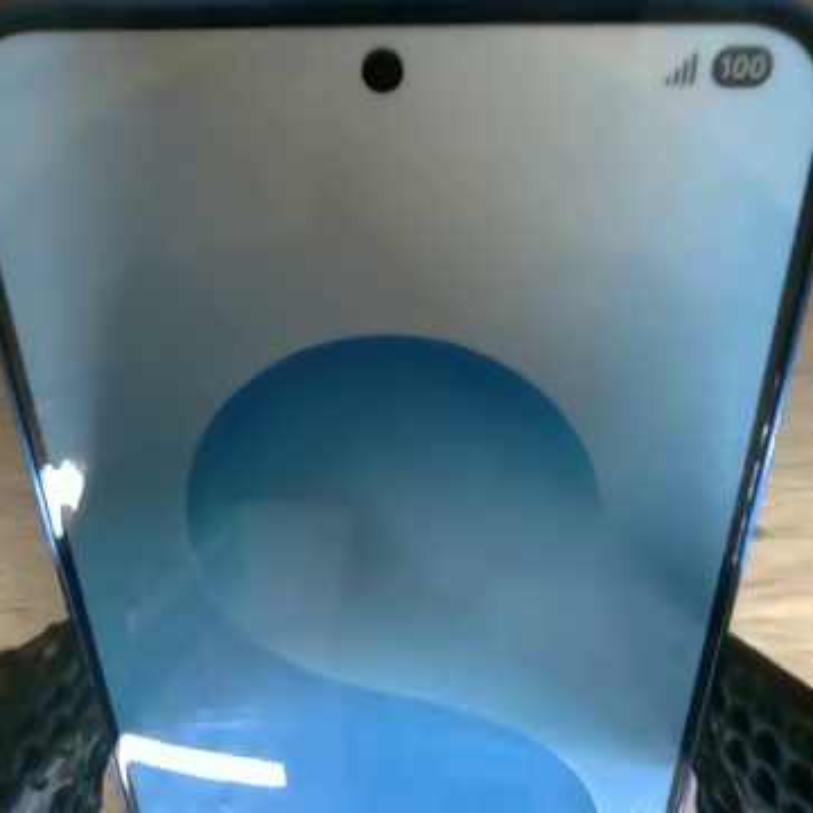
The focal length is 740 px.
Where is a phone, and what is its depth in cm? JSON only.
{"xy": [396, 240], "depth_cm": 6.2}
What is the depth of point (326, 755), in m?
0.09
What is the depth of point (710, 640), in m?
0.08
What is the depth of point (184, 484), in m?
0.07
